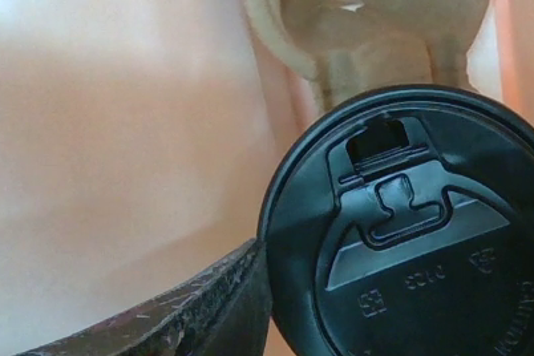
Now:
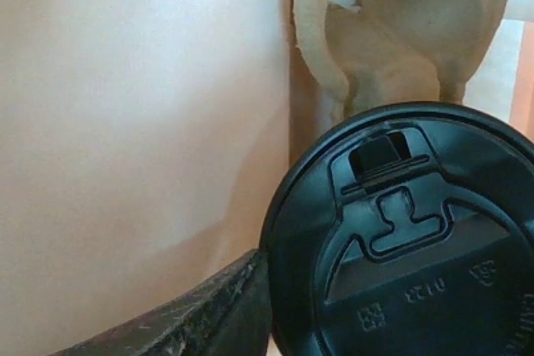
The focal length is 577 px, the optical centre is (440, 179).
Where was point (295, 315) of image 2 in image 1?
moved
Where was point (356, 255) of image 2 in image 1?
moved
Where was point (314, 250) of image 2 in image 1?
moved
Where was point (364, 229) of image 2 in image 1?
moved
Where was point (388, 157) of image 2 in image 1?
moved
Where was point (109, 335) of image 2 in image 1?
on the gripper
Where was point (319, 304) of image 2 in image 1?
moved
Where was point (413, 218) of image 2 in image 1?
moved
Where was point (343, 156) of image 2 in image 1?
moved
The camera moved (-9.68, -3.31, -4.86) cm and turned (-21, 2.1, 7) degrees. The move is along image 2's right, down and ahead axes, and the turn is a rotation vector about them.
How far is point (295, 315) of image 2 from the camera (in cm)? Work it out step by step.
Same point in image 1: it moved, so can't triangulate
Depth ≈ 13.7 cm
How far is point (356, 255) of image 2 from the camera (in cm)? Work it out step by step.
Same point in image 1: it moved, so can't triangulate
Depth ≈ 13.7 cm
